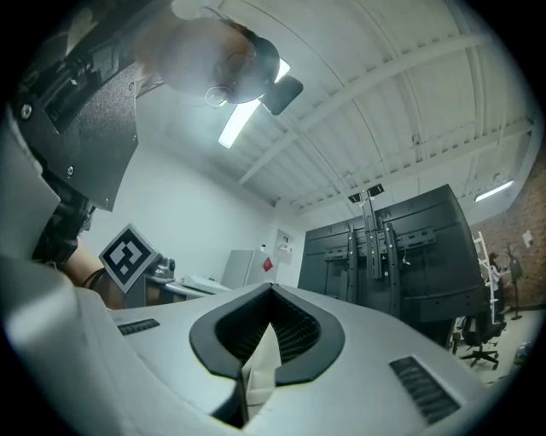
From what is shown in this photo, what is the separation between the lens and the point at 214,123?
5.547 feet

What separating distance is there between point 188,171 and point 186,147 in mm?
540

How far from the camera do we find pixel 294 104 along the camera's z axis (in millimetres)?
1324

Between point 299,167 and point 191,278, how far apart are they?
7.339 ft

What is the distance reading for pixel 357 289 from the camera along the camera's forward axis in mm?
553

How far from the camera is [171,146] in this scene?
1778 millimetres

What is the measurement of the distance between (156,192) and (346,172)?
3.133 m

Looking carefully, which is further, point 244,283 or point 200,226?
point 200,226

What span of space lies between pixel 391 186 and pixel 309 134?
1.731 metres

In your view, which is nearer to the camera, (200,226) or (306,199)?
(200,226)

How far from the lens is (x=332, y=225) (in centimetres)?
107.6

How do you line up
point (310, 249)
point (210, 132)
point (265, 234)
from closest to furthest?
point (310, 249), point (210, 132), point (265, 234)

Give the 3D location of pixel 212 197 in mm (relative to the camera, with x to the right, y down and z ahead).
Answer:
(-1042, -329, 2081)

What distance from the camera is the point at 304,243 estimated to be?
1269mm

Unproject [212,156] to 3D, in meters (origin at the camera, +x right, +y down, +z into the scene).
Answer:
(-1.193, -1.184, 2.264)

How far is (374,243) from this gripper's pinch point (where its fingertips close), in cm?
77.1

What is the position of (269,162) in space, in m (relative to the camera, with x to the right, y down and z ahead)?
(-0.063, -0.985, 2.236)

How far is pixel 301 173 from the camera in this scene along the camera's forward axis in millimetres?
2319

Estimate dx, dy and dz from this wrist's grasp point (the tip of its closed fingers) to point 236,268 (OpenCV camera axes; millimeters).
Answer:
(-489, 675, 1565)

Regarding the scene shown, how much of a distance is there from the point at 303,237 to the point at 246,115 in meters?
2.770

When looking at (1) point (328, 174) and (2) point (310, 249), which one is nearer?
(2) point (310, 249)

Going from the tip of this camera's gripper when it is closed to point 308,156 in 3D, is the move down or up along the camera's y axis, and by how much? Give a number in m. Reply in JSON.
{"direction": "up", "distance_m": 1.046}

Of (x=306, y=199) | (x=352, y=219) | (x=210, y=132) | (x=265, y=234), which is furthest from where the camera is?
(x=306, y=199)

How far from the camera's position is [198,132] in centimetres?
183.6

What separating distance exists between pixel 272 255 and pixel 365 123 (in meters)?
2.601

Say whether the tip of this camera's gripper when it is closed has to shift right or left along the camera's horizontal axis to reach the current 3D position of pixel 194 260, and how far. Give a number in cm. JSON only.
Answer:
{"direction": "left", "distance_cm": 111.9}

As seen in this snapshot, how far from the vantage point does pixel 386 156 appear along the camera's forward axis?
1.539 meters
